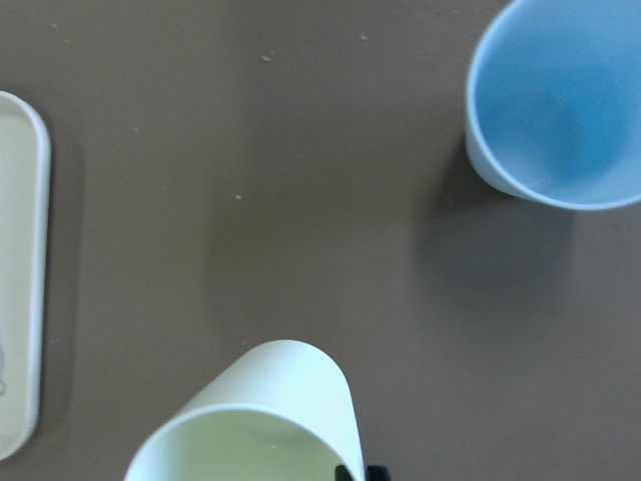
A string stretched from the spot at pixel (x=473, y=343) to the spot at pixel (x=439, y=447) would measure 6cm.
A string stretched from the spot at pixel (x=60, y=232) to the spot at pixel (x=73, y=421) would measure 11cm.
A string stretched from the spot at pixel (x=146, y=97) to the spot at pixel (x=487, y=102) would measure 19cm.
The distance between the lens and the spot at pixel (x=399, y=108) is 24cm.
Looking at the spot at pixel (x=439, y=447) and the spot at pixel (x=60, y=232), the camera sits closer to the spot at pixel (x=439, y=447).
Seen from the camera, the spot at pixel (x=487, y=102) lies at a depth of 23cm.
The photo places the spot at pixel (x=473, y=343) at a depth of 24cm.
